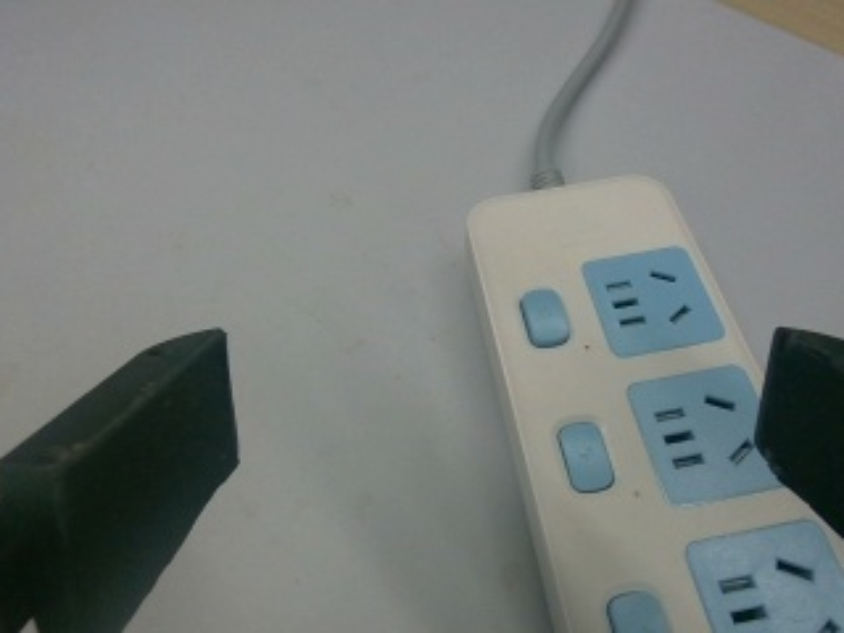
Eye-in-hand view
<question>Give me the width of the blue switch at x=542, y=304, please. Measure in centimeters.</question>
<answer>1.2 centimeters</answer>
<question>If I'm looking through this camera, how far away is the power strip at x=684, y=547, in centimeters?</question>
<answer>13.6 centimeters</answer>
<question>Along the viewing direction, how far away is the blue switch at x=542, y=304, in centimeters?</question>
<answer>17.1 centimeters</answer>
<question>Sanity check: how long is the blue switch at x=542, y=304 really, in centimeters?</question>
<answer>1.8 centimeters</answer>
